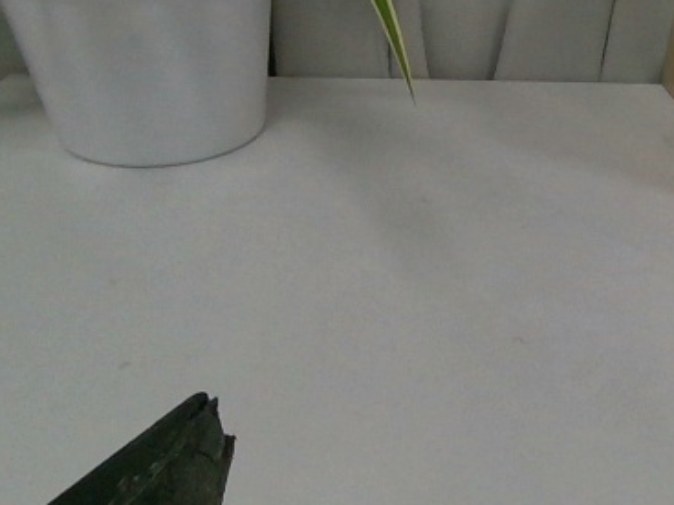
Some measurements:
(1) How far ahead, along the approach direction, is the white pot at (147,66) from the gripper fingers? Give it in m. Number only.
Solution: 0.352
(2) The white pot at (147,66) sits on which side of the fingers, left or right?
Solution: left
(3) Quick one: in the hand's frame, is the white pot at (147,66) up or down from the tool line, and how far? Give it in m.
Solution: down 0.036
